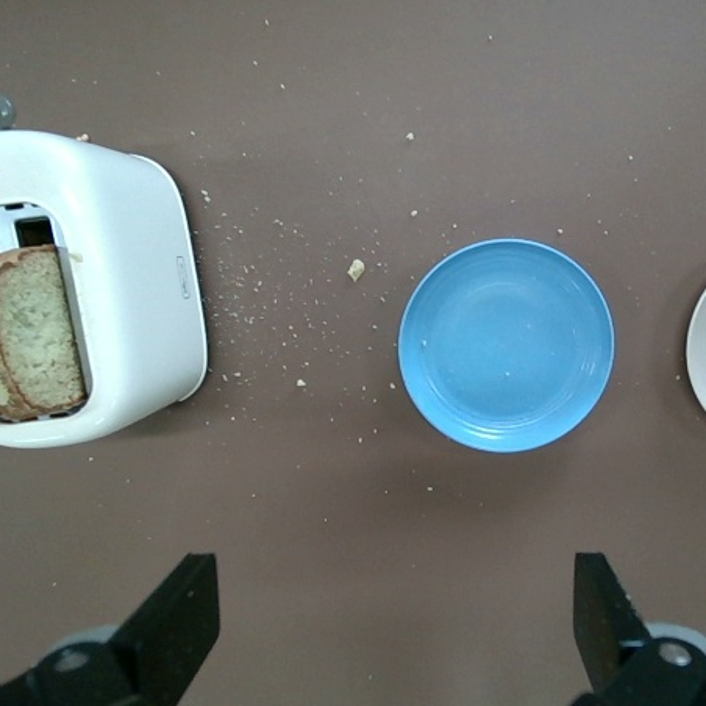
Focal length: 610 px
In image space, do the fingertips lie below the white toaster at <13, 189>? yes
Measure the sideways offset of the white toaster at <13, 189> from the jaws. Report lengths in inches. left: 10.9 in
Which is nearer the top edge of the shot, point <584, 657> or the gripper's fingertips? the gripper's fingertips
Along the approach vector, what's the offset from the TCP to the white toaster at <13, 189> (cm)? 25.4 cm
